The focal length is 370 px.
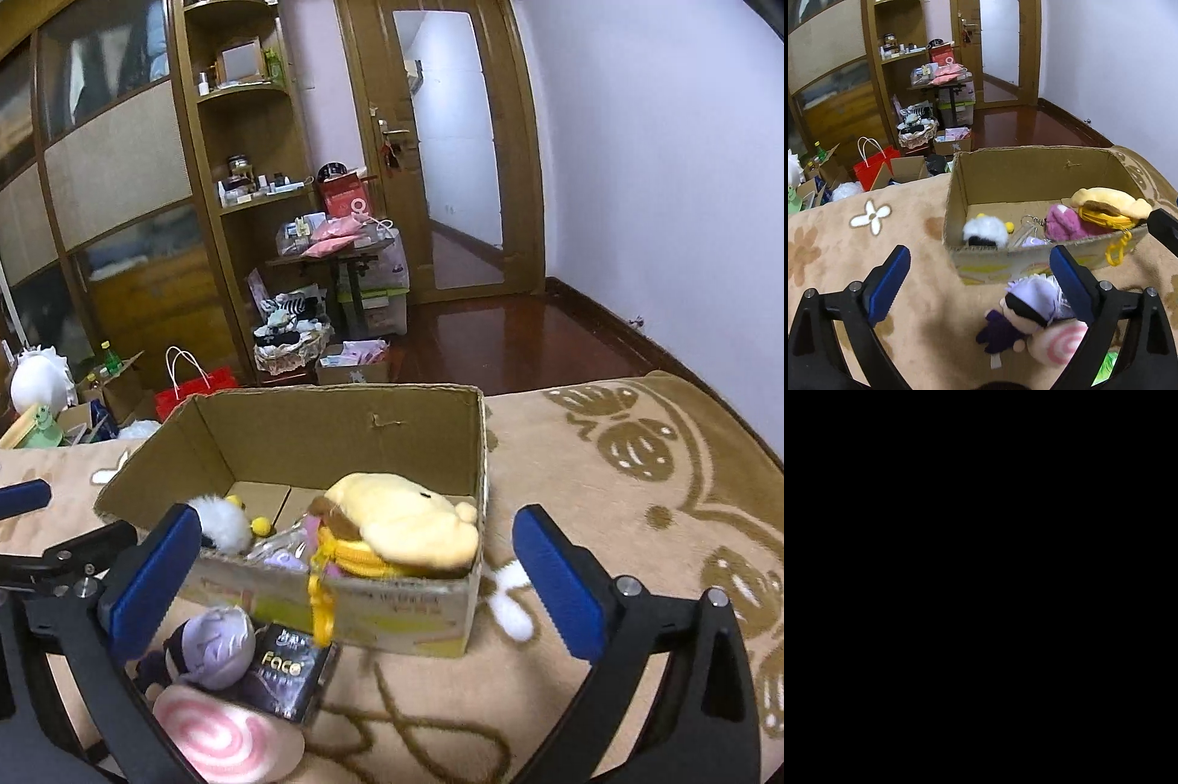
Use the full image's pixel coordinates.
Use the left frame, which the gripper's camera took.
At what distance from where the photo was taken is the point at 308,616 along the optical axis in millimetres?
180

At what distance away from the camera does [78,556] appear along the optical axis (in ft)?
0.326

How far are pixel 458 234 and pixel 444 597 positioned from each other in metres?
1.981

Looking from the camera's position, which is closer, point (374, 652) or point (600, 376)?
point (374, 652)

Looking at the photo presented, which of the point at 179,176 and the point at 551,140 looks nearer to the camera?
the point at 179,176

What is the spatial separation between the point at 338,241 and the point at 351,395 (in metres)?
0.895

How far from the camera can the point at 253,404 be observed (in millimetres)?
289

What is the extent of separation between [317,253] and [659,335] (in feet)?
4.234

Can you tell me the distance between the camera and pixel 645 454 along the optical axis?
1.008ft

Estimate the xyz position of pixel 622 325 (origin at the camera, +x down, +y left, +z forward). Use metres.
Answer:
(-0.294, -1.019, 1.400)

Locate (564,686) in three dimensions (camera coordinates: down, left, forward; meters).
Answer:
(0.176, -0.111, 0.155)

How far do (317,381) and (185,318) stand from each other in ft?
2.028

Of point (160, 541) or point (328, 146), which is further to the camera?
point (328, 146)

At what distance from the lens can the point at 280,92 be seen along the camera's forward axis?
1001 mm

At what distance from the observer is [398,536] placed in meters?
0.150

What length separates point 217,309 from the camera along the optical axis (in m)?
1.298

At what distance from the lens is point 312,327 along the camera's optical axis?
4.277 ft

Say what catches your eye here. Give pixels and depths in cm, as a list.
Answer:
- yellow plush (400, 518): 15.9 cm
